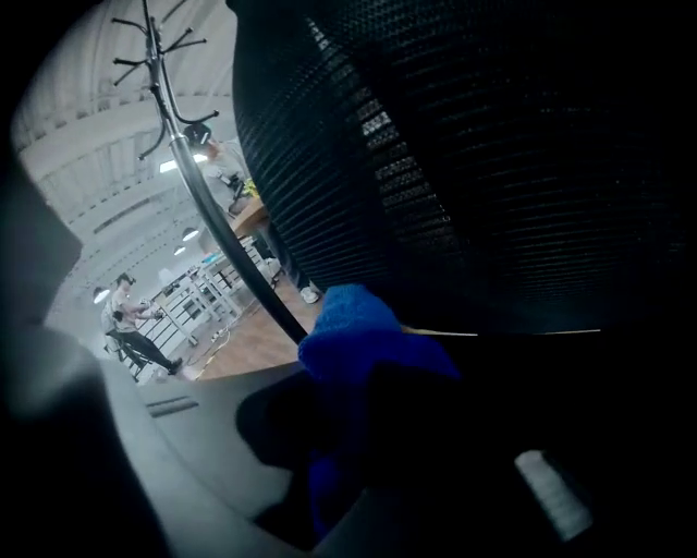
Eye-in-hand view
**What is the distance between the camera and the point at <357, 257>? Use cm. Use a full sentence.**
The depth of the point at <357, 257> is 9.3 centimeters.

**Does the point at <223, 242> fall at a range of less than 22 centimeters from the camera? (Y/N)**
N

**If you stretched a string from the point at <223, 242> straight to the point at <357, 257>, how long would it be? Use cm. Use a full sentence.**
The actual distance between the point at <223, 242> and the point at <357, 257> is close to 38.3 centimeters.

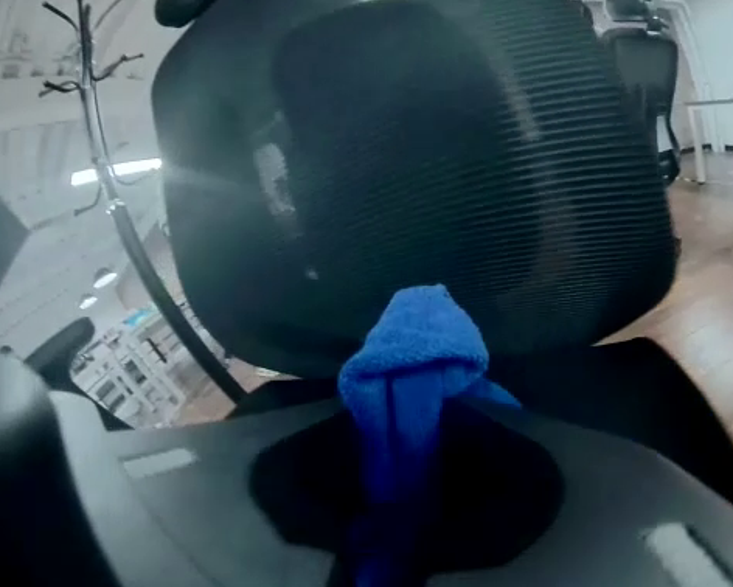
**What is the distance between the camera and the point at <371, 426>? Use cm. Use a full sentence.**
The depth of the point at <371, 426> is 8.1 centimeters.

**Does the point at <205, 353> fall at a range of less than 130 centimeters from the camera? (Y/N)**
Y

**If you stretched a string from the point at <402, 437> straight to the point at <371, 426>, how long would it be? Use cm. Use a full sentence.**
The actual distance between the point at <402, 437> and the point at <371, 426> is close to 1.2 centimeters.

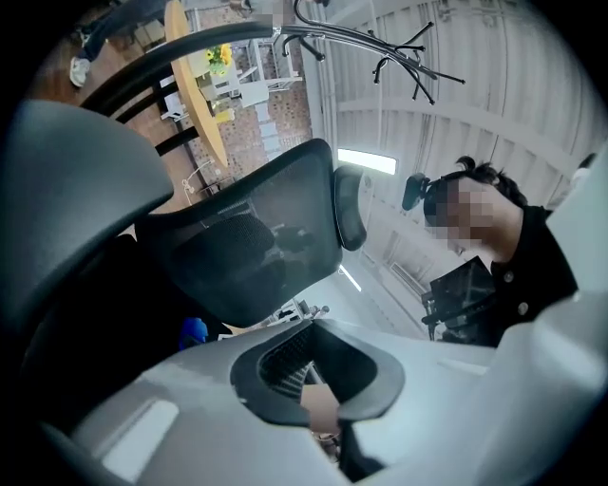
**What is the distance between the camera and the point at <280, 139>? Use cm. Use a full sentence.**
The depth of the point at <280, 139> is 211.3 centimeters.

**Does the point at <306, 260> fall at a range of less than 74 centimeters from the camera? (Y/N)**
Y

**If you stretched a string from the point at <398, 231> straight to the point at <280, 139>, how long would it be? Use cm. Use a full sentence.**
The actual distance between the point at <398, 231> and the point at <280, 139> is close to 246.6 centimeters.

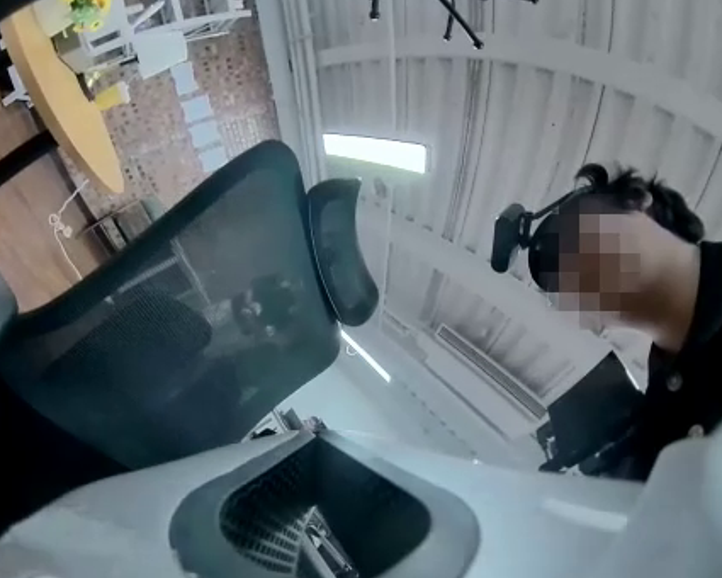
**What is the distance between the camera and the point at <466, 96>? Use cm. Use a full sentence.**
The depth of the point at <466, 96> is 158.8 centimeters.

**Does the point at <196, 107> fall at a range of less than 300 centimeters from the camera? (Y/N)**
Y

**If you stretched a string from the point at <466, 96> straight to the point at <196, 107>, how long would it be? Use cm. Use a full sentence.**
The actual distance between the point at <466, 96> and the point at <196, 107> is close to 222.5 centimeters.

